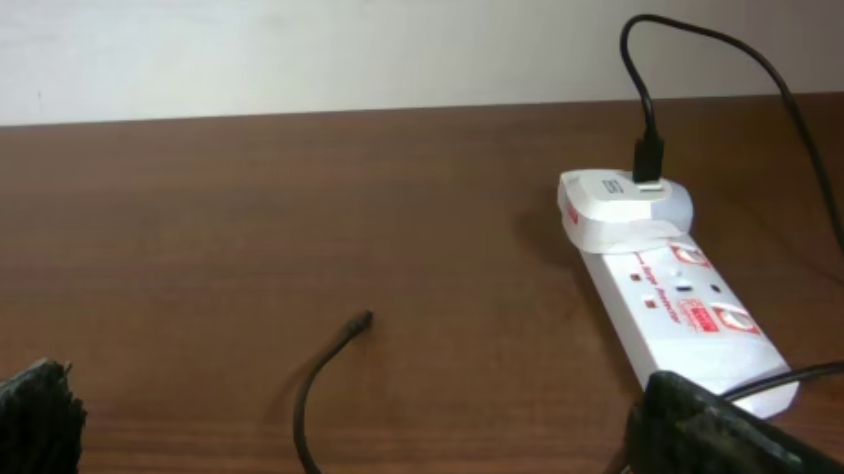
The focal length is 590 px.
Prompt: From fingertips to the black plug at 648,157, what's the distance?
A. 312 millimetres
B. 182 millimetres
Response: A

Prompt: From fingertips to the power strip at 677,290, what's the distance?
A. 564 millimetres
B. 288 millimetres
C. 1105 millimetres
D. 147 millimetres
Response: B

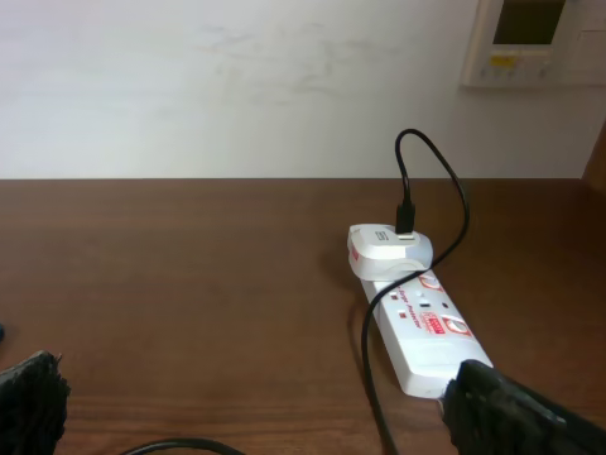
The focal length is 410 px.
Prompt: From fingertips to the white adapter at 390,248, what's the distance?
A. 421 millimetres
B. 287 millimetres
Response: B

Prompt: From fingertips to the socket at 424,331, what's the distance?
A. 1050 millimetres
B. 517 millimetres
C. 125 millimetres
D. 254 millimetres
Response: D

